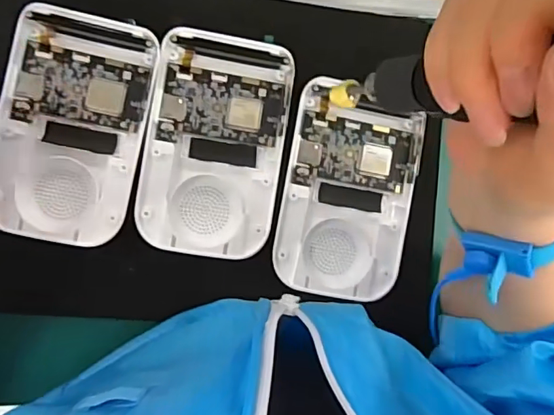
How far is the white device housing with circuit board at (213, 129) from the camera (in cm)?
37.1
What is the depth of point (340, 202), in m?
0.39
